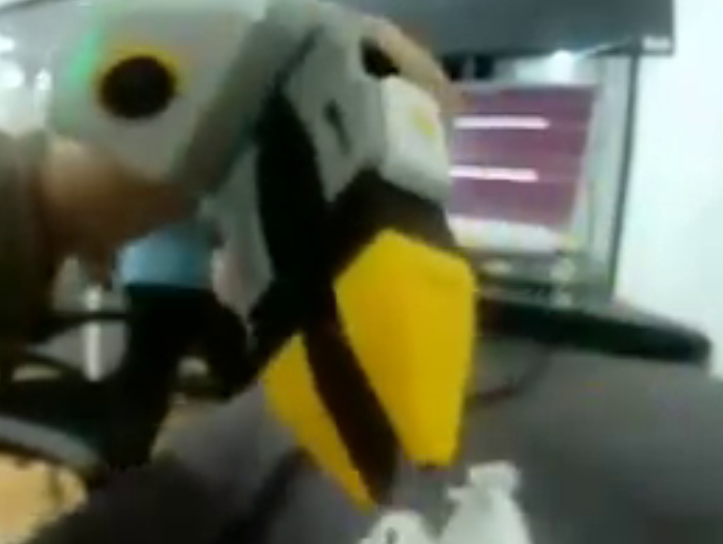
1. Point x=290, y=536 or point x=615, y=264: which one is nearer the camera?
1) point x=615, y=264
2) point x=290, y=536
2)
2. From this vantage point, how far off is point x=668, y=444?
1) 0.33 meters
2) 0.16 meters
1)
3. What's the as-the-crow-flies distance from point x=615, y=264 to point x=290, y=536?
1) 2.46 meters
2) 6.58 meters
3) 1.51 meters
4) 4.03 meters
1)
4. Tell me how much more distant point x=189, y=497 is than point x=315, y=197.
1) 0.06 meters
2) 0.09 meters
1)
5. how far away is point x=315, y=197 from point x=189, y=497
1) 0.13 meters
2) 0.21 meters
1)
